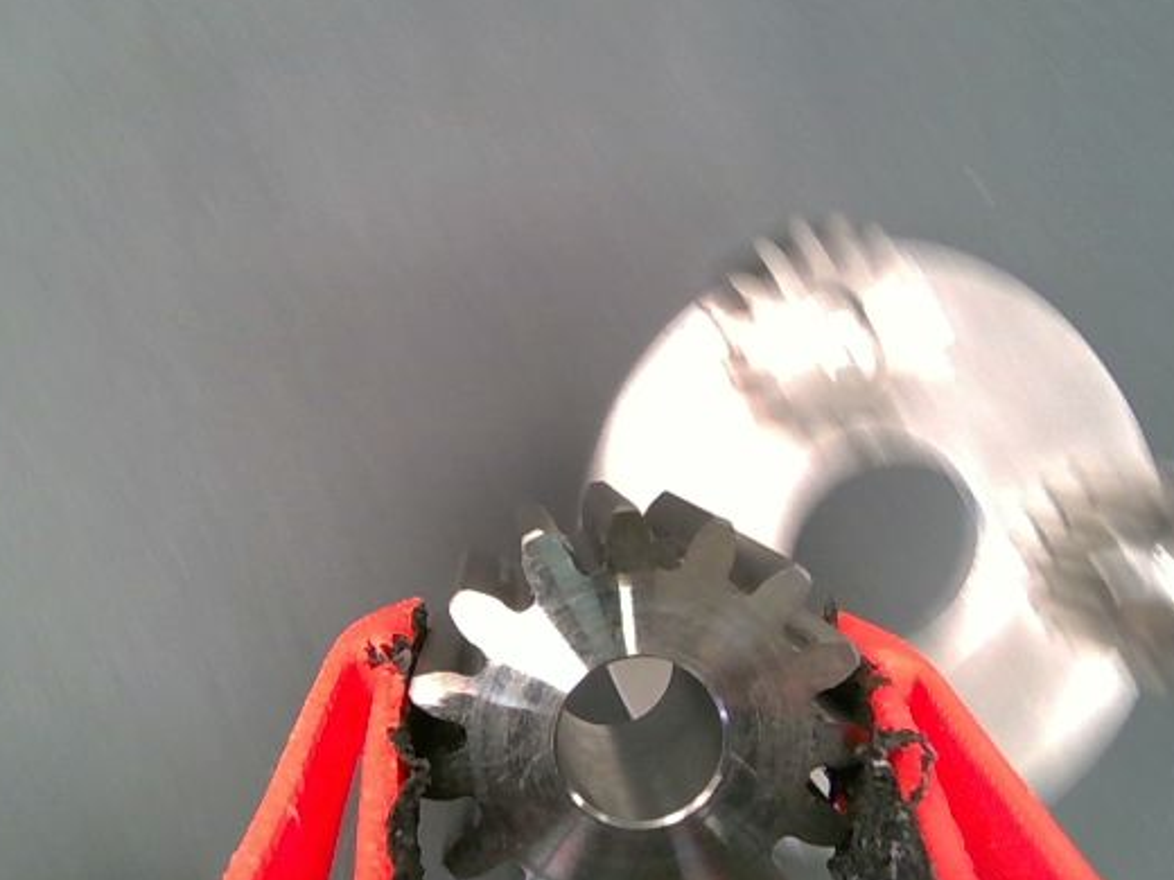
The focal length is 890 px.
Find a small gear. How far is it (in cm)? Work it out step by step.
Location: (644, 732)
Edges: (423, 709), (847, 738)
Size in the image = √((847 − 423)² + (738 − 709)²) = 425 px
Actual size ≈ 3.9 cm
Depth = focal length × actual size / size in the image = 890 × 3.9 / 425 = 8.2 cm
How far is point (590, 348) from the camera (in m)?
0.20
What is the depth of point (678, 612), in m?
0.08
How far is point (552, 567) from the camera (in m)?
0.08
